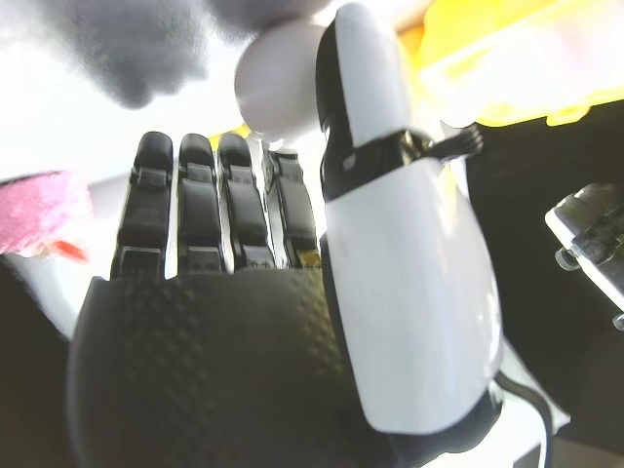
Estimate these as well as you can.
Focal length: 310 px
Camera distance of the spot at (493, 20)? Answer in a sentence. In this image, the depth of the spot at (493, 20) is roughly 10.9 cm.
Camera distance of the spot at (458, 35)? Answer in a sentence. In this image, the depth of the spot at (458, 35) is roughly 12.3 cm.
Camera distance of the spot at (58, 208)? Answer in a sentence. In this image, the depth of the spot at (58, 208) is roughly 19.9 cm.
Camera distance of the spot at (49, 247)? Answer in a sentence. In this image, the depth of the spot at (49, 247) is roughly 21.1 cm.
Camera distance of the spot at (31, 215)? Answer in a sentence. In this image, the depth of the spot at (31, 215) is roughly 18.8 cm.
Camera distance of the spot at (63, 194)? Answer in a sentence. In this image, the depth of the spot at (63, 194) is roughly 20.2 cm.
